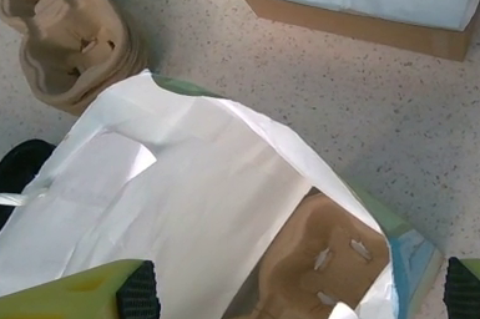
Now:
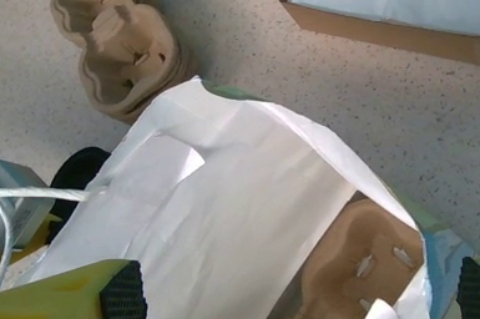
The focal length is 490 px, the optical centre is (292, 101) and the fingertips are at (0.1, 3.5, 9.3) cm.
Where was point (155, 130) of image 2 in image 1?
[101, 127]
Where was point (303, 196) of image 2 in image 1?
[260, 191]
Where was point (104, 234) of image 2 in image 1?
[45, 239]
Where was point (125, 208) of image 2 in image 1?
[69, 211]
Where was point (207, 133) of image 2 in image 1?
[159, 130]
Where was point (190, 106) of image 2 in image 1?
[140, 102]
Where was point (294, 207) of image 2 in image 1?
[251, 202]
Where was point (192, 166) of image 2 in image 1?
[143, 164]
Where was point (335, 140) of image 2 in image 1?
[295, 140]
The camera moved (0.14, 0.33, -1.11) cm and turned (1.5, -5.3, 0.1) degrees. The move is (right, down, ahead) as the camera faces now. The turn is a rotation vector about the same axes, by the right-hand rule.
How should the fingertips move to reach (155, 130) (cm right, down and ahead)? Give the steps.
Same point in image 1: (101, 127)
Lens distortion: small
Corrected for the turn = (101, 127) rotated by (-1.5, 5.3, -0.1) degrees = (151, 139)
Parallax in y = 139 - 130 = 9 px, too small to triangulate
Estimated depth ≈ 21.5 cm
Right of the camera = (x - centre x) × depth / focal length = (155 - 292) × 21.5 / 490 = -6.0 cm
Down from the camera = (y - centre y) × depth / focal length = (130 - 101) × 21.5 / 490 = 1.3 cm
From the fingertips = (right, down, depth) - fingertips = (-6.0, 1.3, 21.5) - (0.1, 3.5, 9.3) = (-6.1, -2.2, 12.2) cm
Between the fingers? no
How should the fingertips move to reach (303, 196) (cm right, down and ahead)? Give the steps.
Same point in image 1: (260, 191)
Lens distortion: small
Corrected for the turn = (260, 191) rotated by (-1.5, 5.3, -0.1) degrees = (305, 204)
Parallax in y = 204 - 196 = 8 px, too small to triangulate
Estimated depth ≈ 33.4 cm
Right of the camera = (x - centre x) × depth / focal length = (303 - 292) × 33.4 / 490 = 0.7 cm
Down from the camera = (y - centre y) × depth / focal length = (196 - 101) × 33.4 / 490 = 6.5 cm
From the fingertips = (right, down, depth) - fingertips = (0.7, 6.5, 33.4) - (0.1, 3.5, 9.3) = (0.6, 3.0, 24.1) cm
Between the fingers? no
